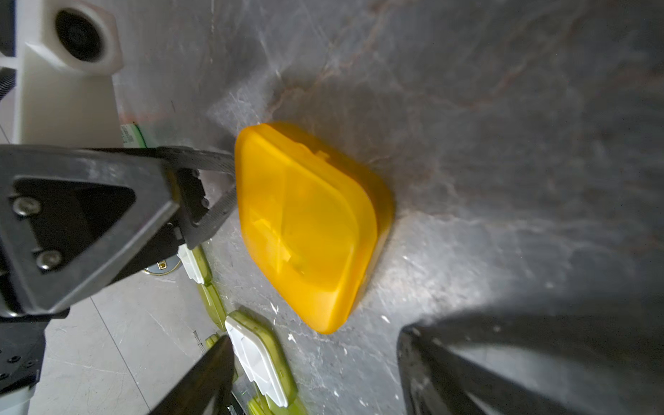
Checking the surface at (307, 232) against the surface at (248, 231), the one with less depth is the surface at (307, 232).
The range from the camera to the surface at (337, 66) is 8 cm.
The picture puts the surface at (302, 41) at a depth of 9 cm.
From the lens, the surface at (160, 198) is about 9 cm away.
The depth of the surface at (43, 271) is 9 cm.
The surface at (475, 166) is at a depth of 7 cm.
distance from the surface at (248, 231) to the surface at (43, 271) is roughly 8 cm
